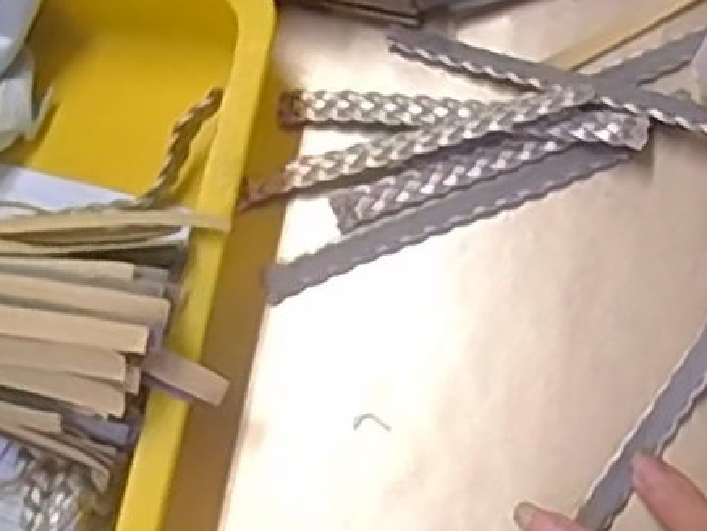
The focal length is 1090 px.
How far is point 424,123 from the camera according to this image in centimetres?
40.5

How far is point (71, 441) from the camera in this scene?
339 millimetres

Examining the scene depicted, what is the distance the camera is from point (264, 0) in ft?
1.294

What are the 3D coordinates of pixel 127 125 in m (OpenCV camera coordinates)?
(-0.088, -0.055, 0.434)

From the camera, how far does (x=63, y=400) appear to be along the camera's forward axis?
0.336m

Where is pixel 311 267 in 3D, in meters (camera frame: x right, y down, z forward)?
(-0.015, 0.001, 0.397)

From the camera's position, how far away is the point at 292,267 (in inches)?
15.57

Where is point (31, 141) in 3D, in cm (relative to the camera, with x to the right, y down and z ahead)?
(-12.4, -4.8, 43.2)

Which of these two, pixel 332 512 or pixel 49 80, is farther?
pixel 49 80

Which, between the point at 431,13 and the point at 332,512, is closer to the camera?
the point at 332,512

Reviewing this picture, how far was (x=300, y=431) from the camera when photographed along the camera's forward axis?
0.379 metres

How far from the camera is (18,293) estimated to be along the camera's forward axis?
0.339 meters

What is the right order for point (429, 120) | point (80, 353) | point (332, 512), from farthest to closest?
point (429, 120), point (332, 512), point (80, 353)

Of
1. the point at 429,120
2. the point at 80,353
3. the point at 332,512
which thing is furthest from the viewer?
the point at 429,120

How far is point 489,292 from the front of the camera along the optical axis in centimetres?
38.9

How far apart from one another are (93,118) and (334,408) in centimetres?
15.4

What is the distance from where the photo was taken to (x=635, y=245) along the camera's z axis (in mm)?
389

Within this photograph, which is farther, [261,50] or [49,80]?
[49,80]

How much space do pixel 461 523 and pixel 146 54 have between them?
0.218 metres

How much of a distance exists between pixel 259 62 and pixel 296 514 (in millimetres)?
155

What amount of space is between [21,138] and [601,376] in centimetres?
23.5

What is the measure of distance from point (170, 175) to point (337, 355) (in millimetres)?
91

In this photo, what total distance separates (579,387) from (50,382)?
173 mm
